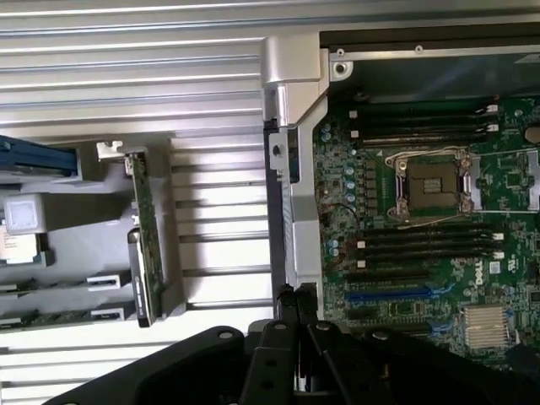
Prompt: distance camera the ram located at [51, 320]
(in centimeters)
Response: approx. 35.9 cm

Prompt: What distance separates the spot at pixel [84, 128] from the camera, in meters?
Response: approx. 0.375 m

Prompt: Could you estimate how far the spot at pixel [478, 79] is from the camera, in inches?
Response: approx. 11.4 in

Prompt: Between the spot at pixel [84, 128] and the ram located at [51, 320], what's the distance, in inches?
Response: approx. 8.5 in

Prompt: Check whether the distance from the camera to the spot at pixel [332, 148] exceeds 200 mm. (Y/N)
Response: Y

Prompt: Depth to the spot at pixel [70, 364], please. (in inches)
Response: approx. 15.0 in

